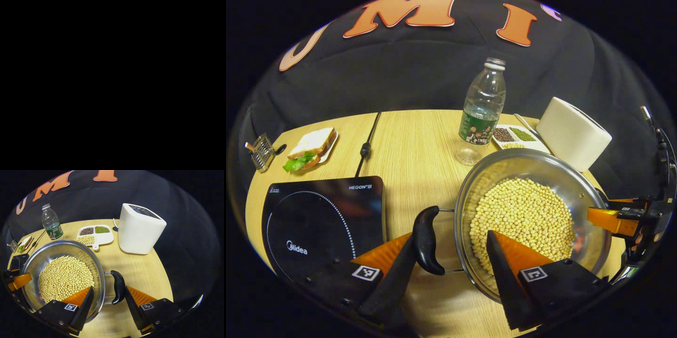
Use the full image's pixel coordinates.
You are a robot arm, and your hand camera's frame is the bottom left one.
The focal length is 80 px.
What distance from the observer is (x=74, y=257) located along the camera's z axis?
23.3 cm

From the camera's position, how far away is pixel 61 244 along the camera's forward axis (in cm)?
20.1

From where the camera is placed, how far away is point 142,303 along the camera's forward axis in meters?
0.078

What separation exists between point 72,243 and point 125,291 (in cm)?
19.3

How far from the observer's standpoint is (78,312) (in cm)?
5.4

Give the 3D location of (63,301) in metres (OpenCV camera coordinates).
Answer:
(-0.068, 0.076, 0.072)

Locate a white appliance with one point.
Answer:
(140, 230)

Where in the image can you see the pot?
(60, 249)

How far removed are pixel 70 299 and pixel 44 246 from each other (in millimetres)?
217

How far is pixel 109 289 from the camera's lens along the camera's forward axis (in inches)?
8.03

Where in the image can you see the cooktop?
(17, 261)

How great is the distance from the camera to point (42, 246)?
0.576ft

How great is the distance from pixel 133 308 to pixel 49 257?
29.6 centimetres

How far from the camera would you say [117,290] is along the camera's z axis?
12.9 cm

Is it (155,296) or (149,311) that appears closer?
(149,311)

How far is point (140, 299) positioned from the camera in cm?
8.6

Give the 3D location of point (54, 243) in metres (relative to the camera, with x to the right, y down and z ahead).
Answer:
(-0.183, -0.044, 0.196)

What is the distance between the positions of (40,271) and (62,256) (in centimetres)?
11.8
